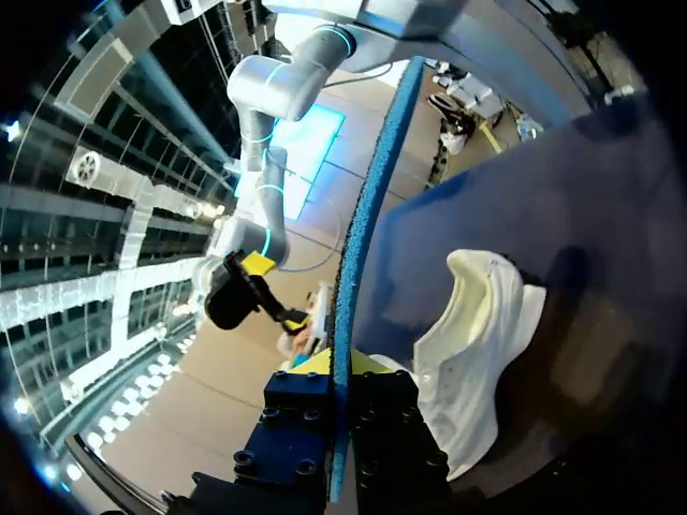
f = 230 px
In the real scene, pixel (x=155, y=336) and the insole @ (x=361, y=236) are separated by seven hundred eighty-seven centimetres, point to point.
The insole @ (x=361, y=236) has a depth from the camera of seven centimetres.
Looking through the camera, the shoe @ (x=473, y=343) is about sixteen centimetres away.
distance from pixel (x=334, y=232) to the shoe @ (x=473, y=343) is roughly two hundred nineteen centimetres
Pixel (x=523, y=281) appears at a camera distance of twenty-two centimetres.
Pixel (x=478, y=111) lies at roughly one hundred fifty-one centimetres from the camera.
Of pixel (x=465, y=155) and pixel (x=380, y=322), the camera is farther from pixel (x=465, y=155).
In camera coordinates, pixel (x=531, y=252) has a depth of twenty-two centimetres.
